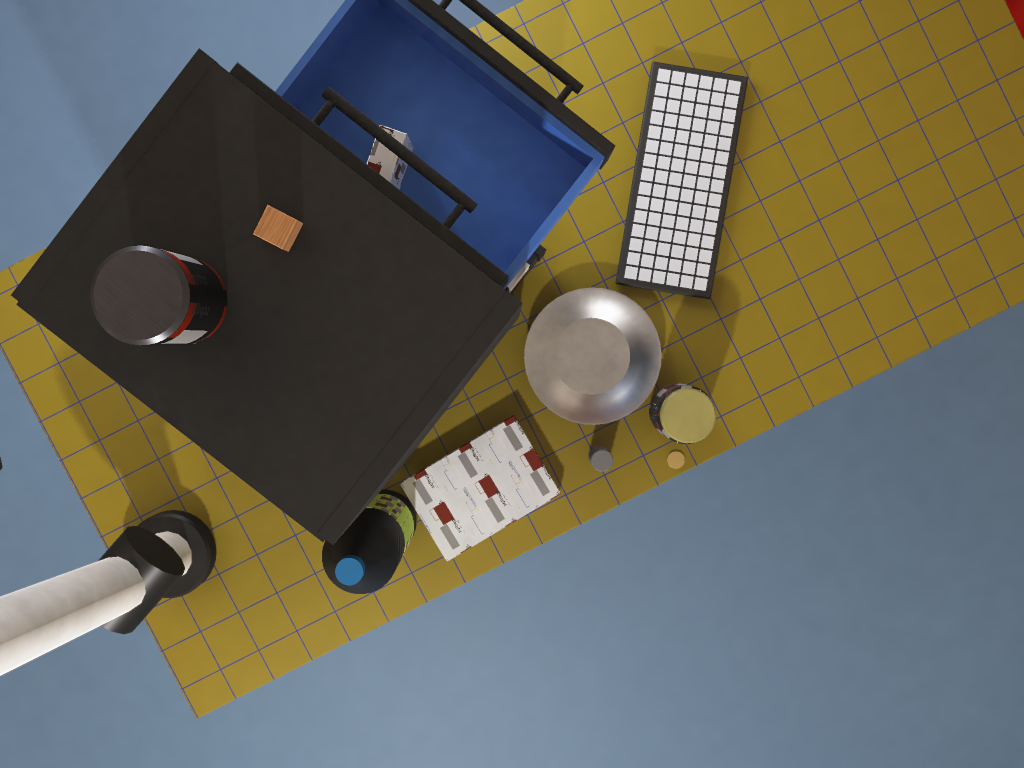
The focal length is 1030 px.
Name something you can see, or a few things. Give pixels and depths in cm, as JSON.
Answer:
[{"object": "coin", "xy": [675, 459], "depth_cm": 141.6}, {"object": "keyboard", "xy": [681, 180], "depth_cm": 138.9}]

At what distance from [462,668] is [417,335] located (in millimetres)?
1373

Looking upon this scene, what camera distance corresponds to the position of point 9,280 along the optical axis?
4.621 ft

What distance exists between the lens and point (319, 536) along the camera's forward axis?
34.69 inches

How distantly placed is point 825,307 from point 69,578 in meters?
0.999

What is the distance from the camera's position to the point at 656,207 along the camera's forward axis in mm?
1387

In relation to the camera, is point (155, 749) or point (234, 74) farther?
point (155, 749)

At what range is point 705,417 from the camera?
1.314 m

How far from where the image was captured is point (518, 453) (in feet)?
4.567

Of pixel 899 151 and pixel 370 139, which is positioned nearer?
pixel 370 139

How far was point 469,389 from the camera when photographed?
1414mm

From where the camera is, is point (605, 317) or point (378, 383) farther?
point (605, 317)

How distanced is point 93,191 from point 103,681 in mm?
1528

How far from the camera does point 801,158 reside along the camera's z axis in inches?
55.16

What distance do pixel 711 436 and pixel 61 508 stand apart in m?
1.372

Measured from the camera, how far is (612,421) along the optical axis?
4.568 ft

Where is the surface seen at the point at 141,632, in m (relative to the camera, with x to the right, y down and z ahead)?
(-0.752, 0.505, 2.096)

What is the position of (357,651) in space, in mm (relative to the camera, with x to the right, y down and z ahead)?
(-314, 544, 2098)
